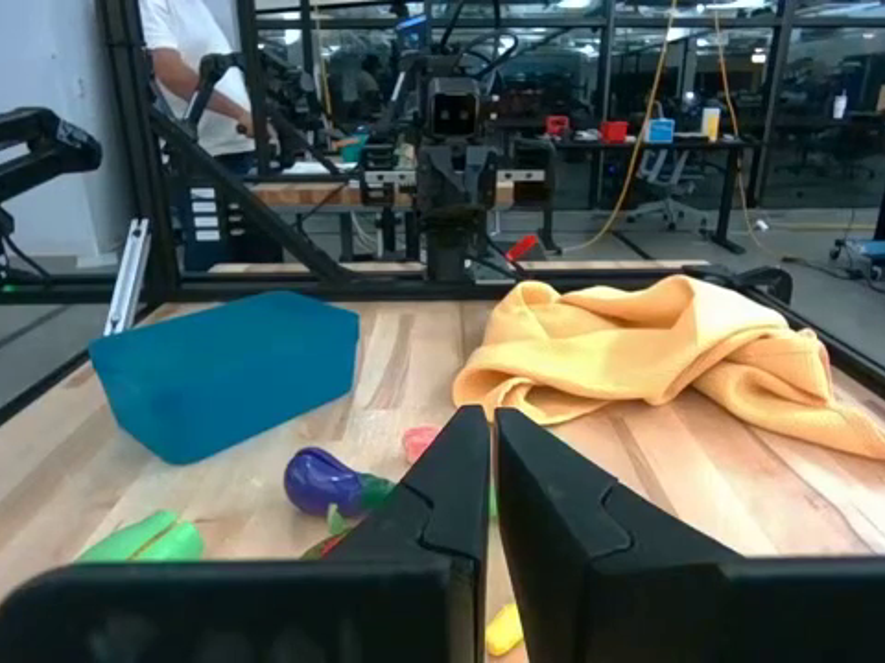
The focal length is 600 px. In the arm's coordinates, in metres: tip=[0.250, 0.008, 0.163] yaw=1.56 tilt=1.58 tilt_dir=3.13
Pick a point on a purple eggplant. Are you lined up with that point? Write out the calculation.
Purple eggplant: at (321, 481)
Going straight down, the gripper lands: below the image
Offset right in the image ≈ -0.087 m
Offset up in the image ≈ 0.210 m
Image right, in the arm's axes = (cos(yaw), sin(yaw)) = (cos(1.56), sin(1.56)) = (0.011, 1.000)
Image up, in the arm's axes = (-sin(yaw), cos(yaw)) = (-1.000, 0.011)
Move = offset right · image right + offset up · image up = -0.087 · (0.011, 1.000) + 0.210 · (-1.000, 0.011) = (-0.211, -0.085) m
Goal = tip + move = (0.250, 0.008) + (-0.211, -0.085) = (0.039, -0.077) m
Length of the move = √((-0.211)² + (-0.085)²) = 0.227 m
Lined up (within 0.02 m)? 0.227 ≥ 0.02, so no
